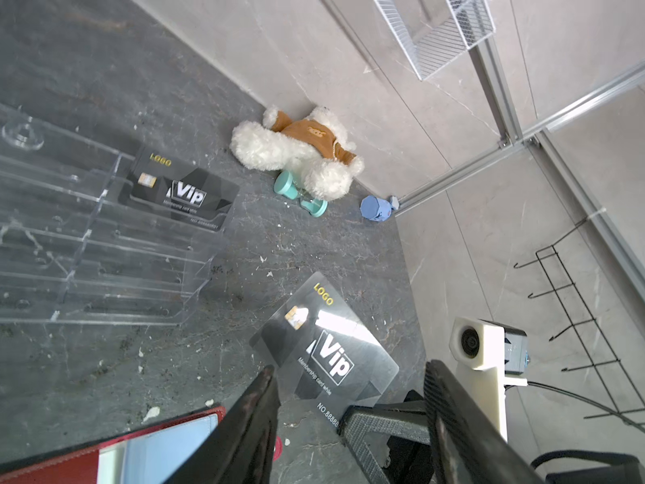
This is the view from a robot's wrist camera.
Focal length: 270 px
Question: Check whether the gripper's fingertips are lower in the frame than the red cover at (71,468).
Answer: Nope

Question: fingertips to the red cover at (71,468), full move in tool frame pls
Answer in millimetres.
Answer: Left: 206 millimetres, down: 147 millimetres and forward: 45 millimetres

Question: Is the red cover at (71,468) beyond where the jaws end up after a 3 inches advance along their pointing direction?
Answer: Nope

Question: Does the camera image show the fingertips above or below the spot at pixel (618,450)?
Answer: Above

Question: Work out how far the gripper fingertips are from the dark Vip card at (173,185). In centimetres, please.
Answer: 24.3 centimetres

